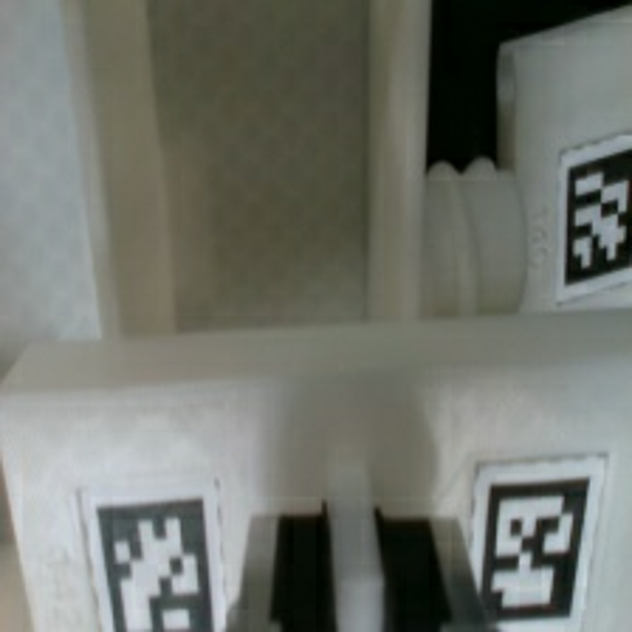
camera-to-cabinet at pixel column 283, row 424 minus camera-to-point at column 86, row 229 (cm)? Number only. -5.3
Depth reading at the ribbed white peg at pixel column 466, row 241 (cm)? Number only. 9.6
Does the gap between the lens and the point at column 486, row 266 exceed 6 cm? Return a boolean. True
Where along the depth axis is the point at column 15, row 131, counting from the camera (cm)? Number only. 12.0
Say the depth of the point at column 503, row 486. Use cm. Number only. 7.8
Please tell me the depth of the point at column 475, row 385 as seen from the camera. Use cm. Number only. 7.4
